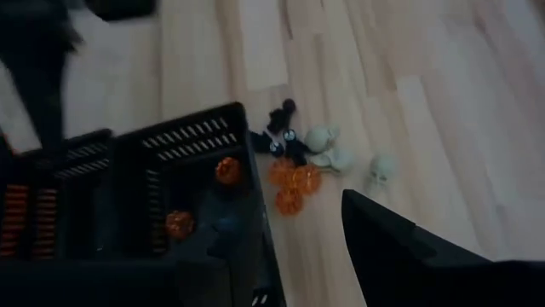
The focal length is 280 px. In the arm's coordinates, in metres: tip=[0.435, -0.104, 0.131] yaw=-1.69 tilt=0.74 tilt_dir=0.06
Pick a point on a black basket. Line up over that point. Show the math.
Black basket: at (52, 188)
Where the gripper would land: (312, 234)
Offset right in the image ≈ -0.248 m
Offset up in the image ≈ 0.043 m
Image right, in the arm's axes = (cos(yaw), sin(yaw)) = (cos(-1.69), sin(-1.69)) = (-0.119, -0.993)
Image up, in the arm's axes = (-sin(yaw), cos(yaw)) = (0.993, -0.119)
Move = offset right × image right + offset up × image up = -0.248 × (-0.119, -0.993) + 0.043 × (0.993, -0.119) = (0.072, 0.241) m
New position = tip + move = (0.435, -0.104) + (0.072, 0.241) = (0.507, 0.137) m
Distance to move = √(0.072² + 0.241²) = 0.252 m
Lined up already (within 0.02 m)? 0.252 ≥ 0.02, so no
